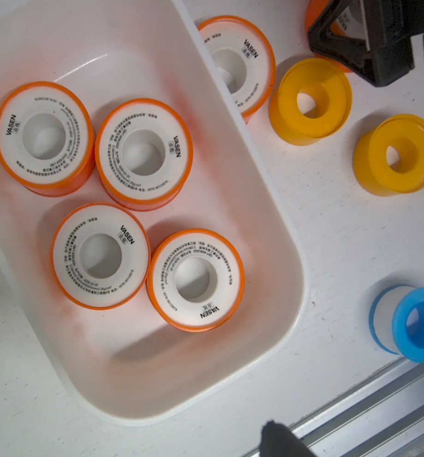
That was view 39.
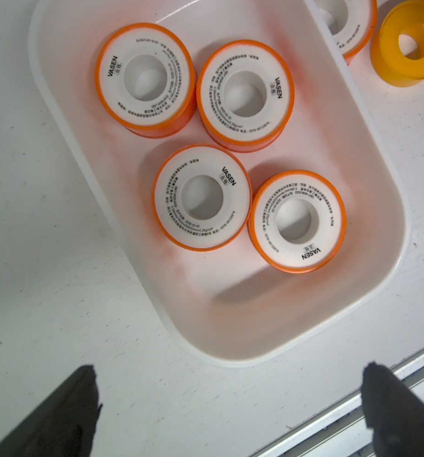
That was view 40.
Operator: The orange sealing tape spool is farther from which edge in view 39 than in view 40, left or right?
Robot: Right.
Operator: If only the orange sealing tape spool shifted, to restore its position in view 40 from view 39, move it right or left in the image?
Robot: Right.
